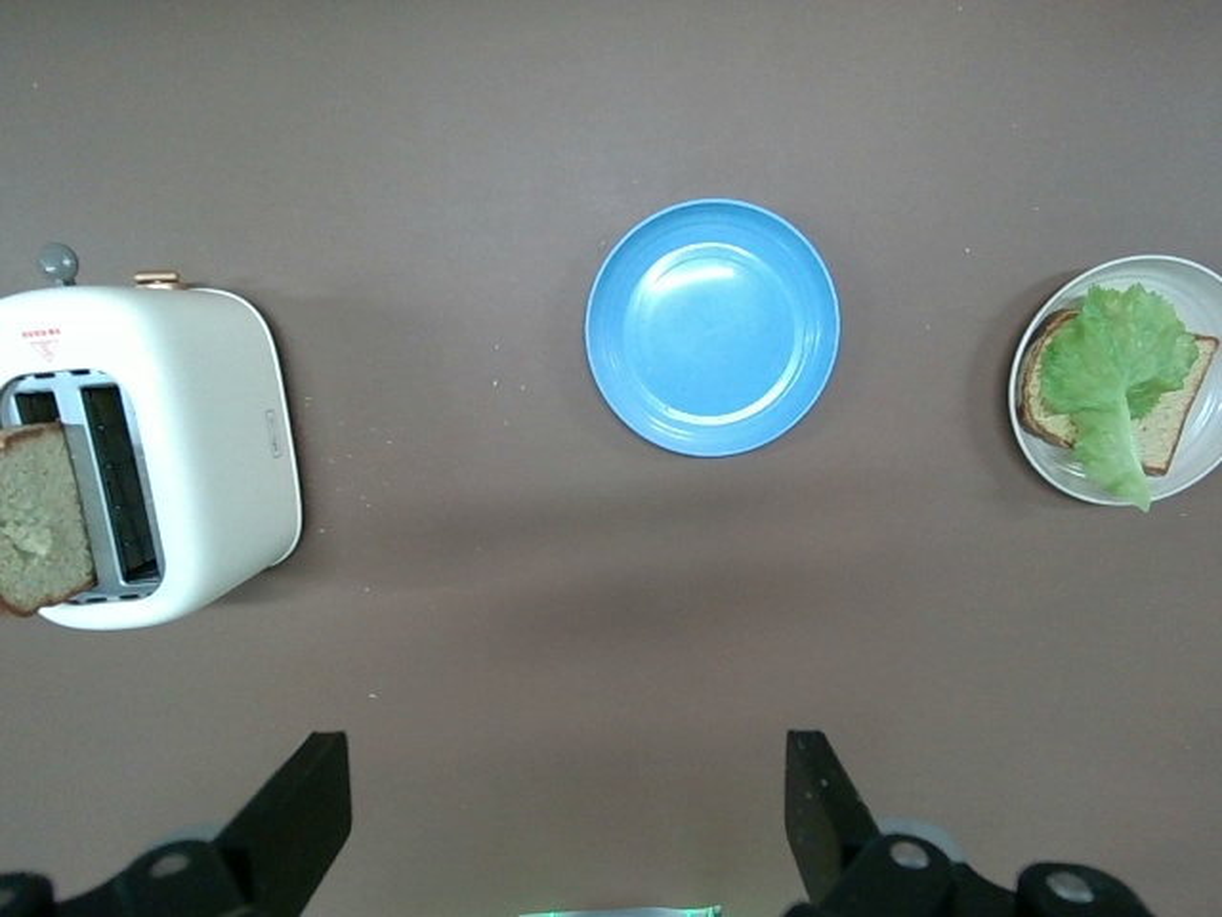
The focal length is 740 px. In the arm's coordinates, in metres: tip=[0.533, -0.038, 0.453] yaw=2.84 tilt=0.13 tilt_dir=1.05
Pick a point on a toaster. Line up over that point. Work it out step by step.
Toaster: at (155, 371)
Spot straight below the gripper: (620, 422)
Offset right in the picture ~ -0.284 m
Offset up in the picture ~ 0.061 m
Picture right, in the arm's axes = (cos(yaw), sin(yaw)) = (cos(2.84), sin(2.84)) = (-0.955, 0.297)
Picture up, in the arm's axes = (-sin(yaw), cos(yaw)) = (-0.297, -0.955)
Move = offset right * picture right + offset up * picture up = -0.284 * (-0.955, 0.297) + 0.061 * (-0.297, -0.955) = (0.253, -0.143) m
Goal = tip + move = (0.533, -0.038) + (0.253, -0.143) = (0.786, -0.181) m
Distance to move = sqrt(0.253**2 + (-0.143)**2) = 0.291 m
Lined up already (within 0.02 m)? 0.291 >= 0.02, so no
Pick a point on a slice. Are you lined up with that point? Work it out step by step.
Slice: at (44, 539)
Spot straight below the gripper: (620, 422)
Offset right in the picture ~ -0.344 m
Offset up in the picture ~ -0.036 m
Picture right, in the arm's axes = (cos(yaw), sin(yaw)) = (cos(2.84), sin(2.84)) = (-0.955, 0.297)
Picture up, in the arm's axes = (-sin(yaw), cos(yaw)) = (-0.297, -0.955)
Move = offset right * picture right + offset up * picture up = -0.344 * (-0.955, 0.297) + (-0.036) * (-0.297, -0.955) = (0.339, -0.068) m
Goal = tip + move = (0.533, -0.038) + (0.339, -0.068) = (0.872, -0.106) m
Distance to move = sqrt(0.339**2 + (-0.068)**2) = 0.346 m
Lined up (within 0.02 m)? 0.346 >= 0.02, so no
